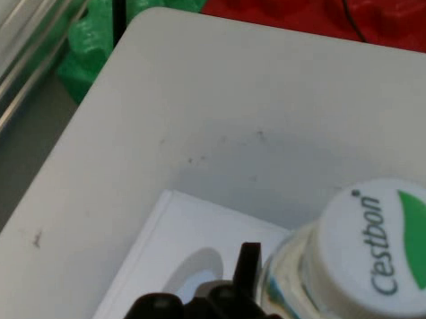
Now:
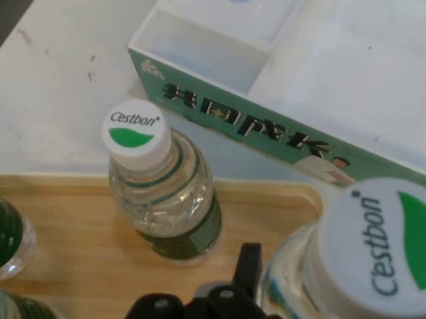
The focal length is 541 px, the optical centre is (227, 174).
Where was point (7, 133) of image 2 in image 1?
out of view
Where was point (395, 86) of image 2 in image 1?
out of view
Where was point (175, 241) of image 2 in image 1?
out of view
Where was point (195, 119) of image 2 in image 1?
out of view
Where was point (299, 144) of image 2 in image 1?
out of view
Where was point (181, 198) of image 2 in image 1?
out of view
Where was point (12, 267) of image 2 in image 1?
out of view
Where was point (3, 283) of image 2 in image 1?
out of view
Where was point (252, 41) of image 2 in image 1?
out of view
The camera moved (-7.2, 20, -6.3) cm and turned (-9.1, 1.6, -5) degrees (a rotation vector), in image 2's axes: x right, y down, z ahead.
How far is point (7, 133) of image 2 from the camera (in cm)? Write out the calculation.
In image 1: out of view, so can't triangulate
Depth by eye ~ 48.9 cm
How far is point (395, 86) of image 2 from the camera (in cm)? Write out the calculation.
In image 1: out of view, so can't triangulate
Depth by eye ~ 46.4 cm
